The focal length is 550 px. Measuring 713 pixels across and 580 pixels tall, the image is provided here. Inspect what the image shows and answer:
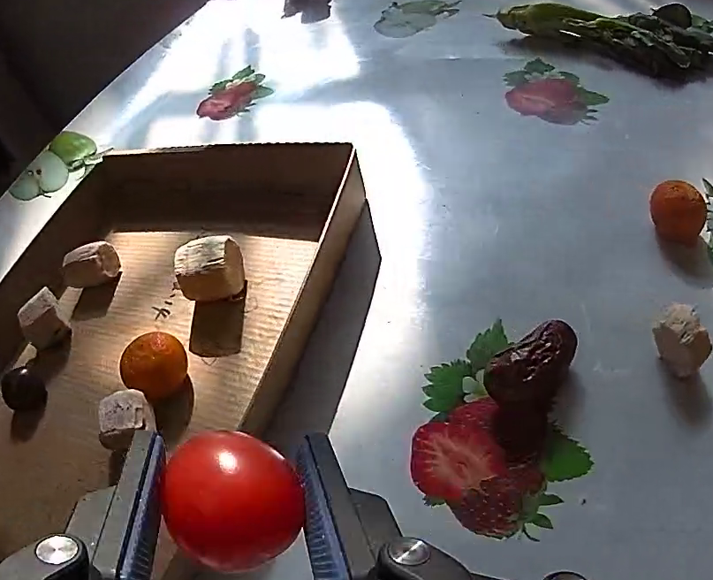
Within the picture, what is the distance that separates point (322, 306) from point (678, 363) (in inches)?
6.68

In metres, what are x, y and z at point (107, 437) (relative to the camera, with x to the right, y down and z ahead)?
(-0.107, 0.066, 0.214)

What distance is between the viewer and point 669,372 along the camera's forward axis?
210 mm

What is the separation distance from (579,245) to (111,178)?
0.31m

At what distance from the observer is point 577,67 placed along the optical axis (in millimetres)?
366

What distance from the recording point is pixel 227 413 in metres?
0.24

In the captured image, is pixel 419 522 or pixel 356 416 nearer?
pixel 419 522

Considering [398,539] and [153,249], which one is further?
[153,249]

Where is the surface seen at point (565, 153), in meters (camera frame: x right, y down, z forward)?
(0.131, -0.081, 0.308)

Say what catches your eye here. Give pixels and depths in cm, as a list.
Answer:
- red tomato (231, 500): 9.5 cm
- brown date (534, 354): 20.4 cm

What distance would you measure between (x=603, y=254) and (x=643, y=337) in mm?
51

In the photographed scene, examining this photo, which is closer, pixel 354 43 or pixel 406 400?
pixel 406 400

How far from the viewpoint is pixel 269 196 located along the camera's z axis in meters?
0.33

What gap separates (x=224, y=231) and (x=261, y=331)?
0.09m

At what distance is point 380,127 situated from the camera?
1.190 feet

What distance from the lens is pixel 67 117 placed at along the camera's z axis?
1887mm

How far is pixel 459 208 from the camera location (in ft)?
0.97

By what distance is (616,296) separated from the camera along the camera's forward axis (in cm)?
23.9
